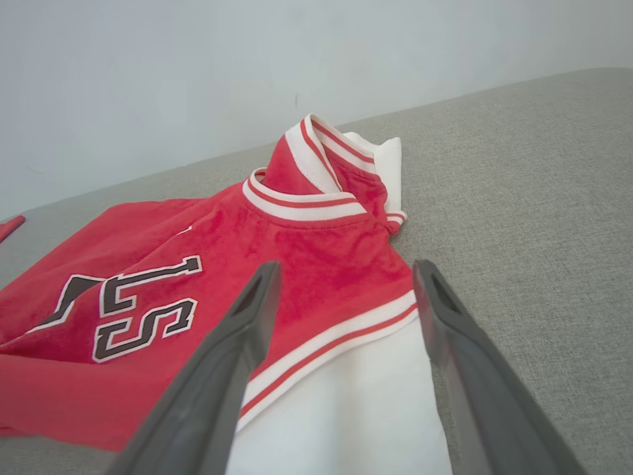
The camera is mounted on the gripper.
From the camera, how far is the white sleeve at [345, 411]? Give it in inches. Close to 6.1 inches.
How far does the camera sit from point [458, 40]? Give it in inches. 17.7 inches or so.
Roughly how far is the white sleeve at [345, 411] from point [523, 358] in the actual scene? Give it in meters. roughly 0.087 meters
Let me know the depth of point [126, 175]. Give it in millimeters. It's roughly 670 millimeters from the lens.
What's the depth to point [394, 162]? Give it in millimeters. Point [394, 162] sits about 274 millimeters away.
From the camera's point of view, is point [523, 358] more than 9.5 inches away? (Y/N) N.
